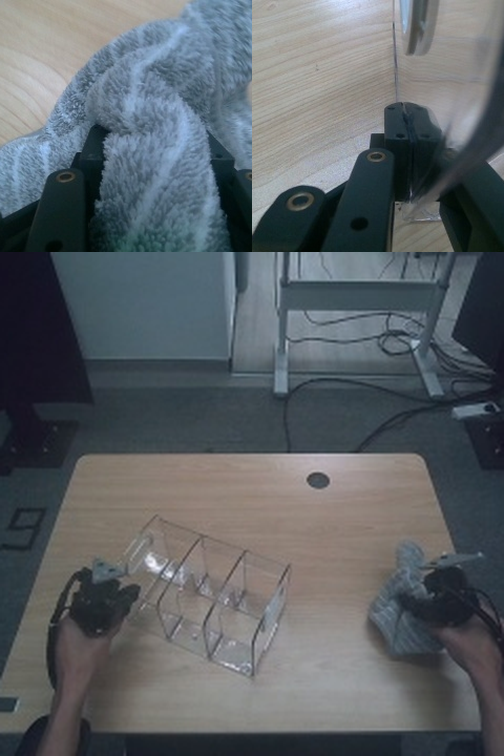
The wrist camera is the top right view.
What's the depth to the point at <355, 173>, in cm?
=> Looks like 6.9 cm.
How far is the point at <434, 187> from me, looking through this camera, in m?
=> Close to 0.079 m.
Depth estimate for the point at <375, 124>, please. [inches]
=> The camera is 6.3 in from the point at <375, 124>.
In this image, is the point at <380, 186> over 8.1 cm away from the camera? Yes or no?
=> no
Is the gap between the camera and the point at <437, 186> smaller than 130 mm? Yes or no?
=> yes
